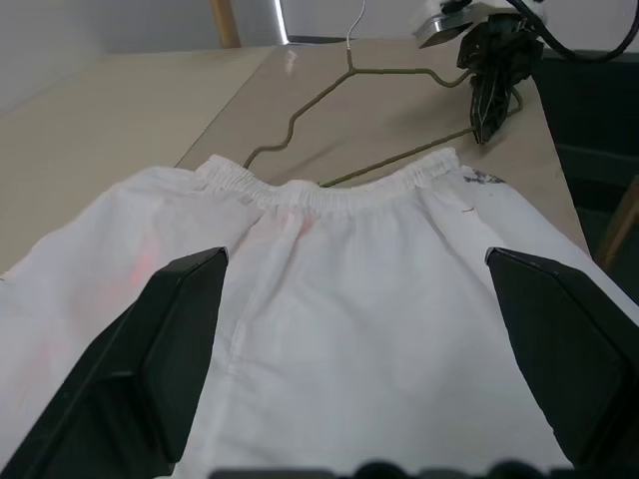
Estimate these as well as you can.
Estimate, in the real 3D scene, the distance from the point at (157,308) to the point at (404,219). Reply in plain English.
Around 25 centimetres.
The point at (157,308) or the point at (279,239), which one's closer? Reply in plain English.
The point at (157,308), I think.
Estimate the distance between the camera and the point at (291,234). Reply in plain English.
About 30 centimetres.
